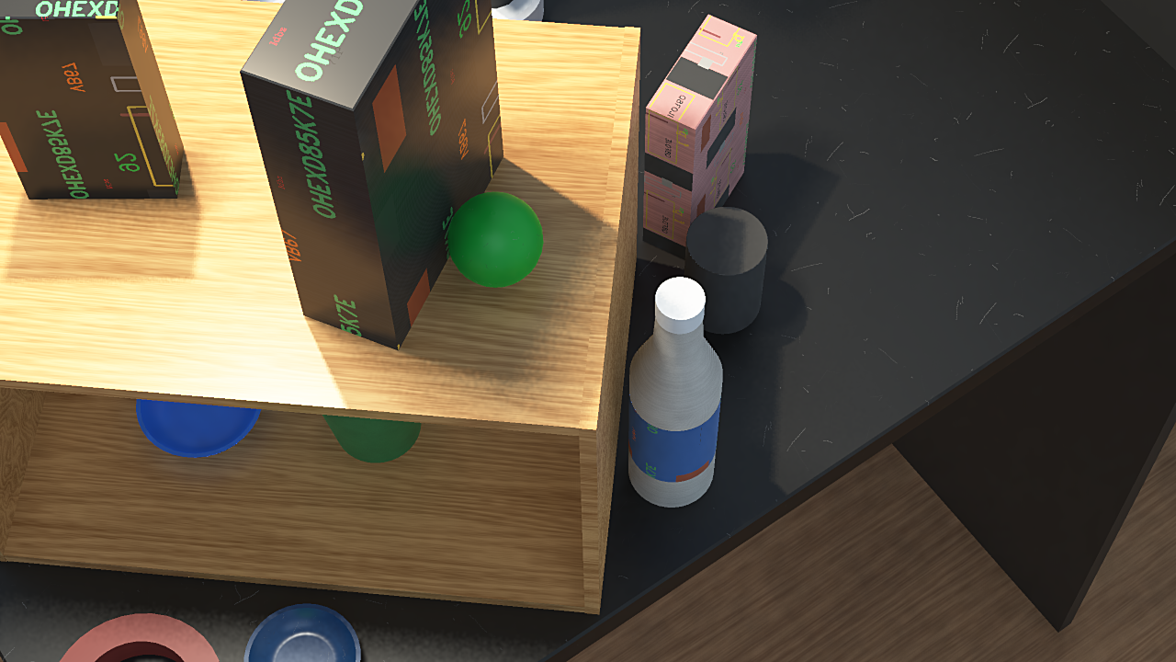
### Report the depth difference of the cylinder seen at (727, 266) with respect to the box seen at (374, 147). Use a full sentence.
Seen from the camera, the cylinder seen at (727, 266) lies further off than the box seen at (374, 147) by about 0.40 m.

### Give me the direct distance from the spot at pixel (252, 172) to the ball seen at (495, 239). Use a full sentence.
The real-world distance between the spot at pixel (252, 172) and the ball seen at (495, 239) is approximately 0.18 m.

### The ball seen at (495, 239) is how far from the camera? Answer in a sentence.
The camera's distance to the ball seen at (495, 239) comes out to 1.13 m.

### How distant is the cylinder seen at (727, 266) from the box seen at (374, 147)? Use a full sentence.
The Euclidean distance from the box seen at (374, 147) to the cylinder seen at (727, 266) measures 0.45 m.

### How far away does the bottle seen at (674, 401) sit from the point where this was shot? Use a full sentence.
From where the picture was taken, the bottle seen at (674, 401) is about 1.27 m away.

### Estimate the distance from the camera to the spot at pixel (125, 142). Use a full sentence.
The spot at pixel (125, 142) is at a depth of 1.15 m.

